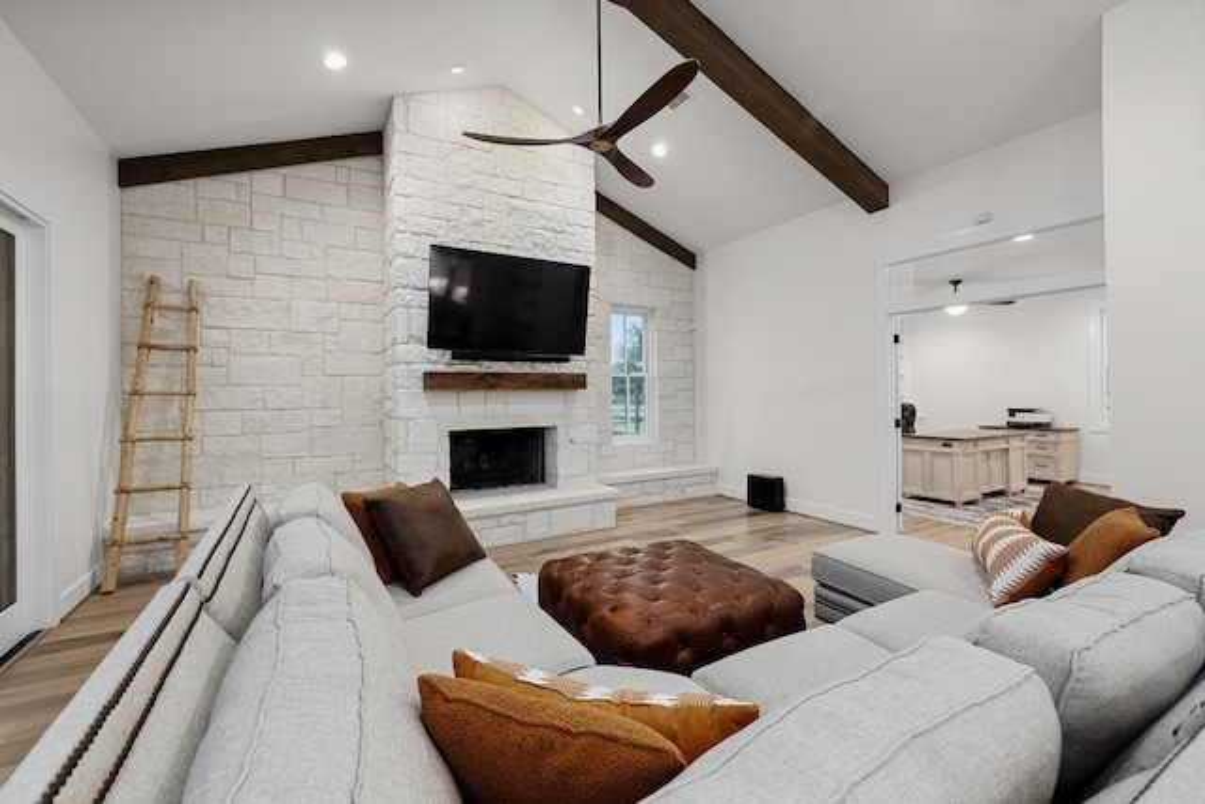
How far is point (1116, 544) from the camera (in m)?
1.886
